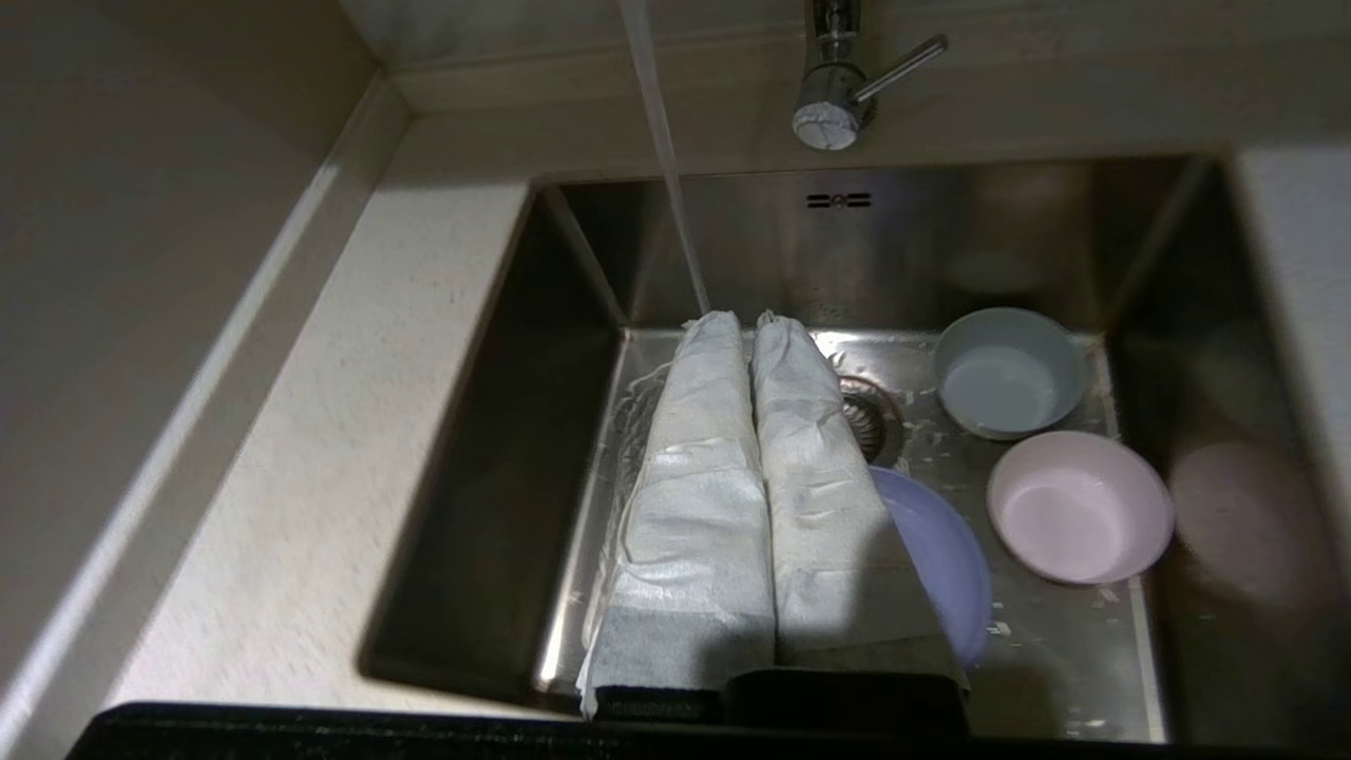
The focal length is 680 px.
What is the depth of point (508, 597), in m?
0.529
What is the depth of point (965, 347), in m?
0.615
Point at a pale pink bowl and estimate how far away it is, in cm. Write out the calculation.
Pixel: (1081, 505)
Edge pixels: (1081, 433), (1081, 583)
Apparent span = 583 - 433 = 150 px
Physical span ≈ 11.5 cm
Distance = focal length × physical span / apparent span = 680 × 11.5 / 150 = 52.1 cm
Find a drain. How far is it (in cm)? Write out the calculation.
Pixel: (870, 410)
Edge pixels: (855, 377), (888, 451)
Apparent span = √((888 - 855)² + (451 - 377)²) = 81 px
Physical span ≈ 8.0 cm
Distance = focal length × physical span / apparent span = 680 × 8.0 / 81 = 67.2 cm
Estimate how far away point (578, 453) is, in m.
0.645
